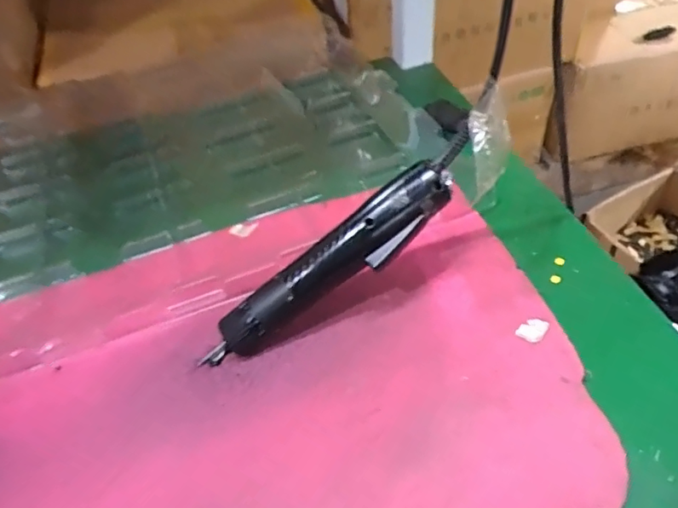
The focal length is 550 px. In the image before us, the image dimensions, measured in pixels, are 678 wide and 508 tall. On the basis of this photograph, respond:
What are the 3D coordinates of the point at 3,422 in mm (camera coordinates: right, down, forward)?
(-243, 122, 396)

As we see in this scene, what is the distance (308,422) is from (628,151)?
147.0cm

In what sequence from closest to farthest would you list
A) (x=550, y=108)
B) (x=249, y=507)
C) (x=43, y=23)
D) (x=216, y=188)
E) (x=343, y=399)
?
(x=249, y=507) → (x=343, y=399) → (x=216, y=188) → (x=43, y=23) → (x=550, y=108)

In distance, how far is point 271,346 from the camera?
0.41 m

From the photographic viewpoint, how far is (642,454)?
344 millimetres

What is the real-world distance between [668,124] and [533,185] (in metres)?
1.20

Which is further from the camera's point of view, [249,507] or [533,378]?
[533,378]

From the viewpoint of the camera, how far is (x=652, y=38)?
52.17 inches

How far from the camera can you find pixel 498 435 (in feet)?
1.16

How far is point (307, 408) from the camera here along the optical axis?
374 mm

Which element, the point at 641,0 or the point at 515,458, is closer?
the point at 515,458

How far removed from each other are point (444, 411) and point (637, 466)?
0.12 meters

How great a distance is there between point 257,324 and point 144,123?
367 mm

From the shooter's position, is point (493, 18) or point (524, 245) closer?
point (524, 245)

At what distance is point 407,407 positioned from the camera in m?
0.37

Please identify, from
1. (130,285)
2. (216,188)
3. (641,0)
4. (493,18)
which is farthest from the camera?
(641,0)

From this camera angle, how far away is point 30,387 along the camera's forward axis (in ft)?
1.36

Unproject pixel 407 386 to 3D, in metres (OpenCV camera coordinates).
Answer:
(0.048, 0.092, 0.380)

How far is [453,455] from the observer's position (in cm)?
34.5

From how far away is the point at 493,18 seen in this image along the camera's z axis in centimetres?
114.7

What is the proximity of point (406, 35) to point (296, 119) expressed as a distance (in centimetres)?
17.5

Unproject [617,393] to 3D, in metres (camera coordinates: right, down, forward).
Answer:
(0.189, 0.095, 0.371)

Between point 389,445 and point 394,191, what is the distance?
17.3cm
